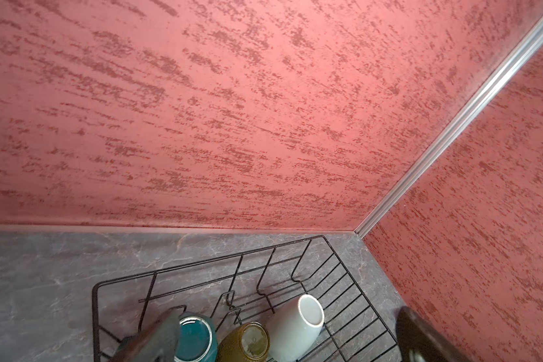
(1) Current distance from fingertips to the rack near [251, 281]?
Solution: 444 mm.
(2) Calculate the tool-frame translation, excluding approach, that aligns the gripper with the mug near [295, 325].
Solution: Right 12 mm and down 250 mm.
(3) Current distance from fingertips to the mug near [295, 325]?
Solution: 300 mm.
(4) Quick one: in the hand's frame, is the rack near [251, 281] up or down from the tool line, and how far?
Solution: Down 309 mm.
